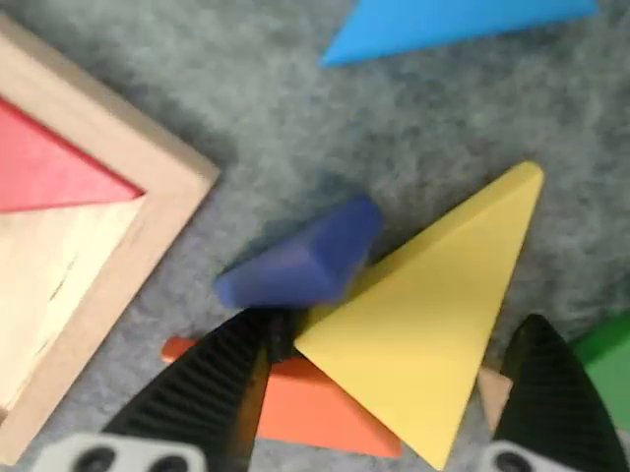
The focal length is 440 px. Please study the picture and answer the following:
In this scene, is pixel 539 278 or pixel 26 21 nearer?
pixel 26 21

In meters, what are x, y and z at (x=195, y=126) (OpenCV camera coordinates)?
(-0.029, -0.025, 0.099)

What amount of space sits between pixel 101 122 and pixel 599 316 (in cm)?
12.9

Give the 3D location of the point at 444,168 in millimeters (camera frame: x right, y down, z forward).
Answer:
(27, -16, 102)

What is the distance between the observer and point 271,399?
0.410ft

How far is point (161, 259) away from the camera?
0.12 metres

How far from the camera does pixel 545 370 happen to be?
0.09 meters

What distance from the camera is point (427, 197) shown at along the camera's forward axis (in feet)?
0.34

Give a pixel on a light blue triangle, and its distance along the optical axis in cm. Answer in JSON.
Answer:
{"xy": [443, 20], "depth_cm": 8.0}

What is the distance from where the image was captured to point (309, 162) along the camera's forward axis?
102 millimetres

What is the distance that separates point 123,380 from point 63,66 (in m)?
0.09

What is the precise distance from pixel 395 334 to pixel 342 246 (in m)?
0.03

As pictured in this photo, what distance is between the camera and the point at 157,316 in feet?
0.40

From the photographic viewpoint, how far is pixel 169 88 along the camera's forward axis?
96mm

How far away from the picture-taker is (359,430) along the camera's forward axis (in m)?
0.13

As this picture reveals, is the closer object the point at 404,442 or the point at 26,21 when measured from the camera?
the point at 26,21

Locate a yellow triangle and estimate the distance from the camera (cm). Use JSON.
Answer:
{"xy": [433, 296], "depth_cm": 9.7}

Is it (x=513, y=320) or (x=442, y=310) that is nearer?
(x=442, y=310)

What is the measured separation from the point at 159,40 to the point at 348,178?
4.9cm
